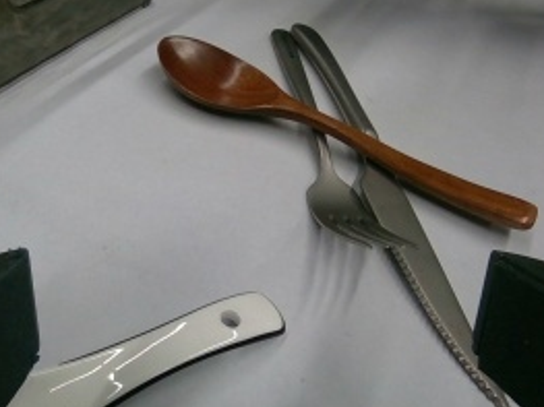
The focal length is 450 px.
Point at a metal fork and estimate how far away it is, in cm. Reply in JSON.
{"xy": [338, 209], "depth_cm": 18.0}
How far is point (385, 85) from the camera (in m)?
0.25
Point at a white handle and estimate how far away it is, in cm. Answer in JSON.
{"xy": [67, 395], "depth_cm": 12.8}
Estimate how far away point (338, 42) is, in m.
0.28
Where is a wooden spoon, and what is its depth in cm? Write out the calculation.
Pixel: (214, 77)
Endpoints: (158, 50), (517, 229)
Size in the image = √((517 - 158)² + (229 - 50)²) = 401 px
Actual size ≈ 17.7 cm
Distance = focal length · actual size / size in the image = 450 · 17.7 / 401 = 19.9 cm
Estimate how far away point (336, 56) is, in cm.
26.7
